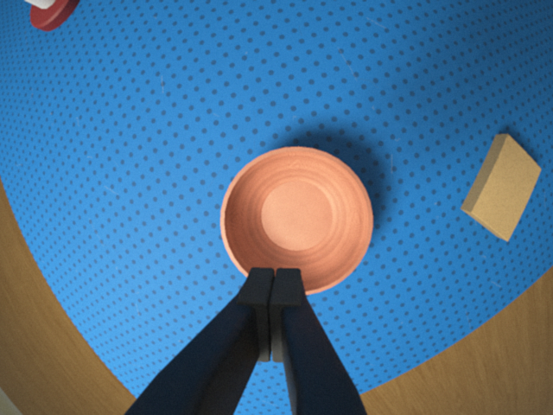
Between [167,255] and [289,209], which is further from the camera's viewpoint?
[167,255]

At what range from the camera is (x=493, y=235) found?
0.22m

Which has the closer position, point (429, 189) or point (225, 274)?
point (429, 189)

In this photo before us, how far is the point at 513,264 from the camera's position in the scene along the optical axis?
0.23 meters

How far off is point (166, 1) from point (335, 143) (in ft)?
0.71

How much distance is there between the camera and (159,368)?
28.2cm

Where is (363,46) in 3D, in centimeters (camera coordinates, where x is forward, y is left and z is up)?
(20.6, -7.2, 13.8)

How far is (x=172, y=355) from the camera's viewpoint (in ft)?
0.90

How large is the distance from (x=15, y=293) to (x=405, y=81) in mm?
2502

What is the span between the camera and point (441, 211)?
0.23 metres

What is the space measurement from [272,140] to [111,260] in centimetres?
20.6

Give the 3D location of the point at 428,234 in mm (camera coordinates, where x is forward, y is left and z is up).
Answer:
(230, -137, -25)

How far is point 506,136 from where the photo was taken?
18.8 centimetres

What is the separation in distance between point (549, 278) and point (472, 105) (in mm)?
1785

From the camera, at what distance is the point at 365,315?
248 millimetres

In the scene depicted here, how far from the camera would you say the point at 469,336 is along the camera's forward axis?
118.2cm

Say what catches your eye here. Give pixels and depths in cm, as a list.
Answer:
- bowl (297, 216): 23.2 cm
- box (502, 187): 19.6 cm
